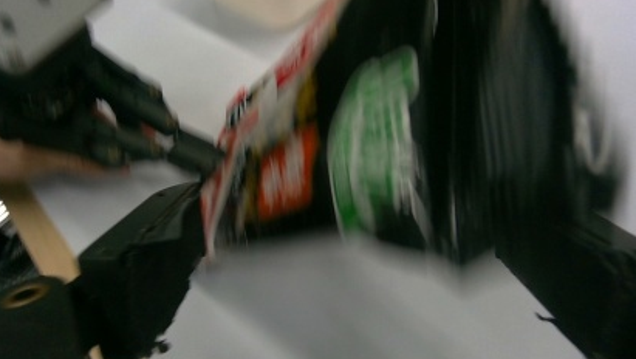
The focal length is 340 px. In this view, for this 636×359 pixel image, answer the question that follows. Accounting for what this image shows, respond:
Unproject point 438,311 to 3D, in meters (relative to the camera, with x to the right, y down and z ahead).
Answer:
(0.065, 0.071, 0.180)

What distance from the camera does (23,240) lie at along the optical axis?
24.8 cm

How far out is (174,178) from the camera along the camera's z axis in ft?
0.83

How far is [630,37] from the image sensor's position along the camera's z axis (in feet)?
0.78

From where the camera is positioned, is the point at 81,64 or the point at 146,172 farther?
the point at 146,172

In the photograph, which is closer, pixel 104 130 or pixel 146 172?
pixel 104 130

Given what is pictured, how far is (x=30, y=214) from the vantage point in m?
0.26

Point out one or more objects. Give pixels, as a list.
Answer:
- packet [302,161]

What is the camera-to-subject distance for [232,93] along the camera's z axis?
0.28 meters

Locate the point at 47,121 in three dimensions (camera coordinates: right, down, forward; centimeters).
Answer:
(-14.4, -3.1, 17.8)

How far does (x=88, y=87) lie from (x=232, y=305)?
153 millimetres

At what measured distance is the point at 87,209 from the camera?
0.25 m

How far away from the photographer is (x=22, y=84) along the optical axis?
16.2 cm

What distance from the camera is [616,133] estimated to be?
8.14 inches

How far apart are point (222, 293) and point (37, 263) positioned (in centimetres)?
14.3

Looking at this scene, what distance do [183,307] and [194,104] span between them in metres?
0.17

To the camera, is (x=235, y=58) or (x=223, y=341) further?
(x=235, y=58)

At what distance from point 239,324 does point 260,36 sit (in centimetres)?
24.8
